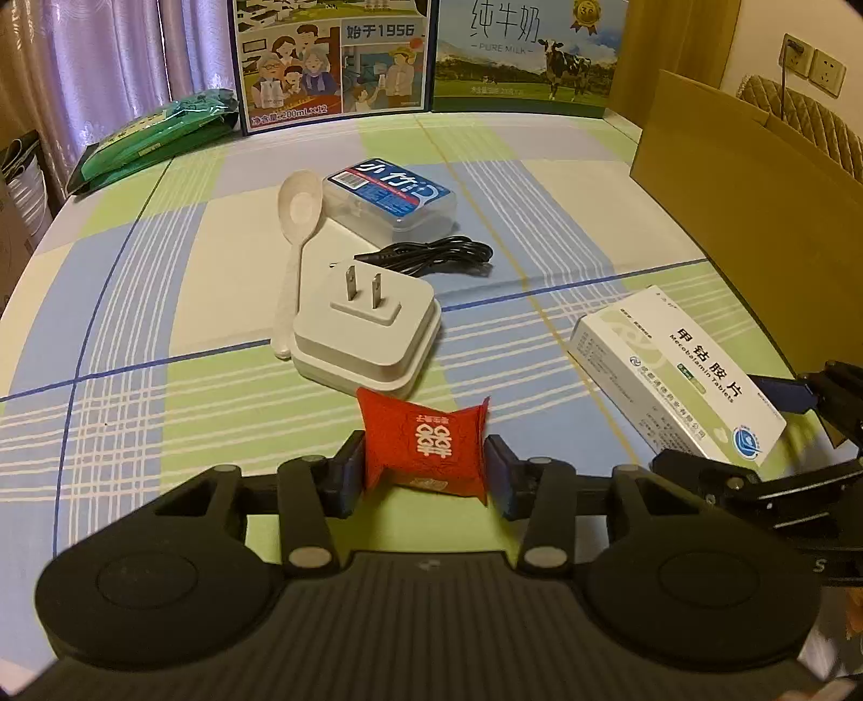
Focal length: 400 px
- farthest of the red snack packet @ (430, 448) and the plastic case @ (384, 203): plastic case
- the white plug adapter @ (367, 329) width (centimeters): 6.4
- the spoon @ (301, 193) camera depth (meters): 0.271
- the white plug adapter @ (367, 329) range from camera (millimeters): 178
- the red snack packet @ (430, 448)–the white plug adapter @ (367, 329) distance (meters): 0.064
